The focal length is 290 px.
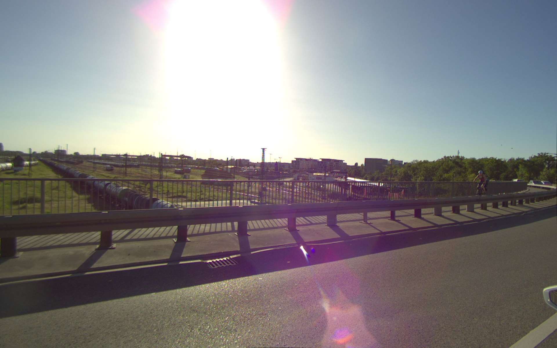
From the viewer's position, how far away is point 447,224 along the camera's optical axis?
8735 mm

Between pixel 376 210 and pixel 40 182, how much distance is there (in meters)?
9.84

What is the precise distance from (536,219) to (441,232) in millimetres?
5634

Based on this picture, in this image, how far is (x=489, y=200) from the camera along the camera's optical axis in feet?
45.2

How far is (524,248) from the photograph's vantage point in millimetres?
6111

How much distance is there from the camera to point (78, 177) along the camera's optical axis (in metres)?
7.09

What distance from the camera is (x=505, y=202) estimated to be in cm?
1494

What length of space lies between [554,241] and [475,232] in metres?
1.59

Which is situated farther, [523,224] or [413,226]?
[523,224]

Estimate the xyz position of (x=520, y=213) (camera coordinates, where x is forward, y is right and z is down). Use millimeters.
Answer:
(11973, 10049, 1521)

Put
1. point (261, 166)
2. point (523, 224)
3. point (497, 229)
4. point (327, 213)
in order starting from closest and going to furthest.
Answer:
point (327, 213)
point (497, 229)
point (523, 224)
point (261, 166)

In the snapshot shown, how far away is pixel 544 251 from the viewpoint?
592 cm

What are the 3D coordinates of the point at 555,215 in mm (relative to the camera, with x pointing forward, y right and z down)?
(11428, 10981, 1528)

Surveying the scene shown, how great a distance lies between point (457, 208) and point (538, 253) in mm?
6172

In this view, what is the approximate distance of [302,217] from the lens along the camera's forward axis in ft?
27.6

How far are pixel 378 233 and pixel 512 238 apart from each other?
128 inches

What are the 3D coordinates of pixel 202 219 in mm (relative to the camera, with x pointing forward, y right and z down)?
(5665, -1558, 826)

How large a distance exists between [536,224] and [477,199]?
2620mm

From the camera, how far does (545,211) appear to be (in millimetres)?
12789

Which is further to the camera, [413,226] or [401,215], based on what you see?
[401,215]

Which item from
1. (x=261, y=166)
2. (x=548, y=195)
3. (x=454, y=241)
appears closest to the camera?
(x=454, y=241)

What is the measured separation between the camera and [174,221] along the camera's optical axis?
540 cm

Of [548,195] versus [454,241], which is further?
[548,195]
